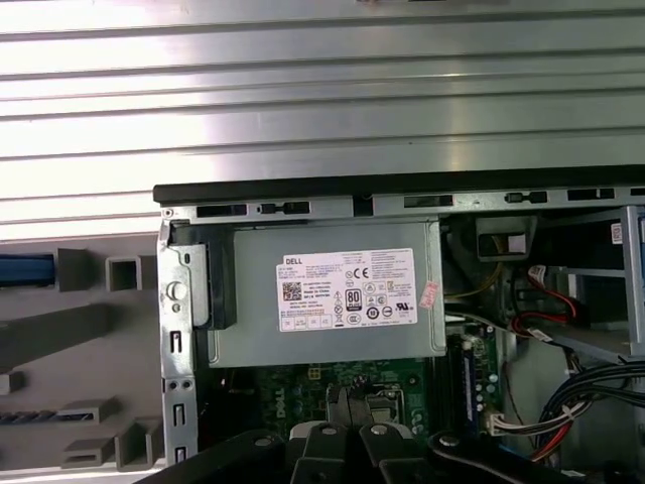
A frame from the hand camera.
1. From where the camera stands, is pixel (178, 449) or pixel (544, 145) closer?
Pixel (178, 449).
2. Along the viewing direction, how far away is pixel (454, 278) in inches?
14.7 inches.
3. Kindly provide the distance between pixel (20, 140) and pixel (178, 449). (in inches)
13.5 inches.
